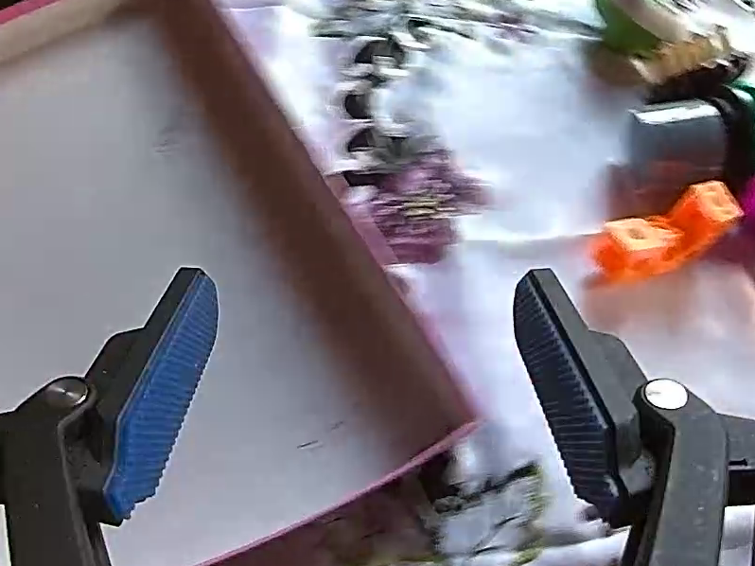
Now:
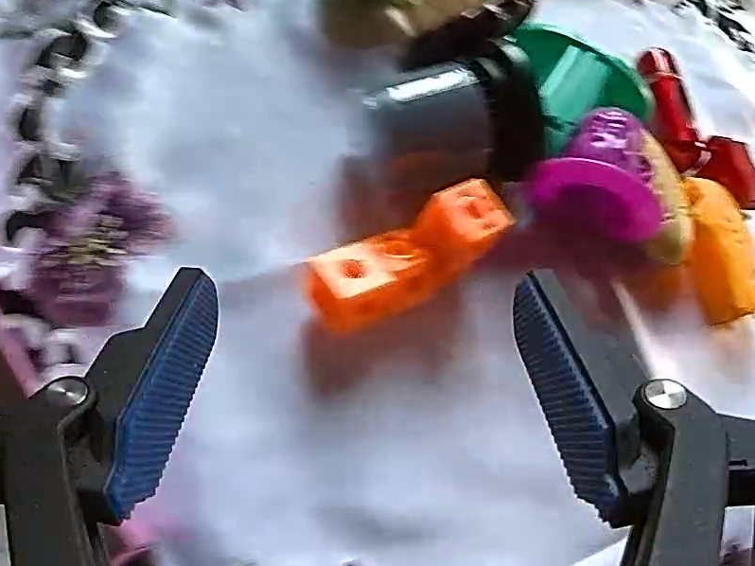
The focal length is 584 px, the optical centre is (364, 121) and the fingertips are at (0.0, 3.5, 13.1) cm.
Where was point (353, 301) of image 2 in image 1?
[636, 255]
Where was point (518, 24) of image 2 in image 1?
[737, 78]
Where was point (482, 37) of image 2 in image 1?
[717, 83]
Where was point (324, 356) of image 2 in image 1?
[598, 303]
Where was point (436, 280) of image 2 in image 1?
[683, 254]
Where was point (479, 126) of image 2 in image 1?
[715, 146]
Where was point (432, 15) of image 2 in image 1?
[678, 64]
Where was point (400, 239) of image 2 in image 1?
[659, 220]
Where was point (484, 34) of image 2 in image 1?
[718, 81]
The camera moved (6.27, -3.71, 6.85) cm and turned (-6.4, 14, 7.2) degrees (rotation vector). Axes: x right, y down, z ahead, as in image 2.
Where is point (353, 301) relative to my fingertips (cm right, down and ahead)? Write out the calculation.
Same point in image 1: (636, 255)
Lens distortion: large, but it mostly cancels out here
Without the rotation = (636, 255) rotated by (6.4, -14, -7.2) degrees = (484, 157)
Shift in y = 157 - 301 = -144 px
Pixels from centre = 157 - 121 = 36 px
Depth = (focal length * move down - pixels from centre * move ahead) / shift = (584 * (-3.71) - 36 * 6.85) / (-144) = (-2166.64 - 246.6) / (-144) = -2413.24 / (-144) = 16.8 cm
Right of the camera = (x - centre x) * depth / focal length = (353 - 364) * 16.8 / 584 = -0.3 cm
Down from the camera = (y - centre y) * depth / focal length = (301 - 121) * 16.8 / 584 = 5.2 cm
From the fingertips = (right, down, depth) - fingertips = (-0.3, 5.2, 16.8) - (0.0, 3.5, 13.1) = (-0.3, 1.7, 3.7) cm
Between the fingers? no
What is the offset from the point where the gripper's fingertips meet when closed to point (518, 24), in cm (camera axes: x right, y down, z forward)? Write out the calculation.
Same point in image 1: (737, 78)
Lens distortion: too large to triangulate
Depth by eye ~ 24.5 cm
Right of the camera ~ 6.7 cm
Down from the camera ~ -4.2 cm
From the fingertips = (right, down, depth) - fingertips = (6.7, -4.2, 24.5) - (0.0, 3.5, 13.1) = (6.7, -7.7, 11.4) cm
Between the fingers? no
